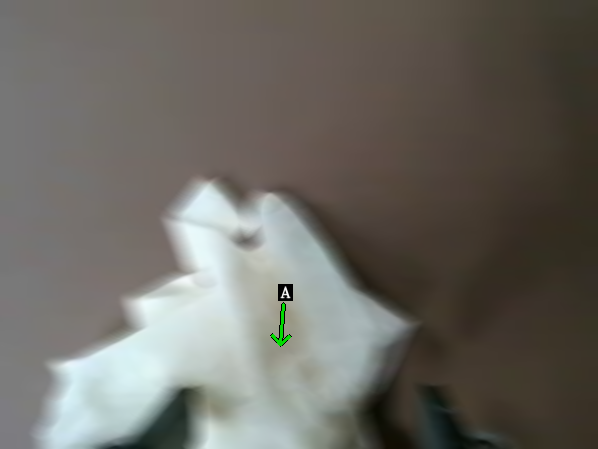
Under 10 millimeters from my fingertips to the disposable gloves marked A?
No
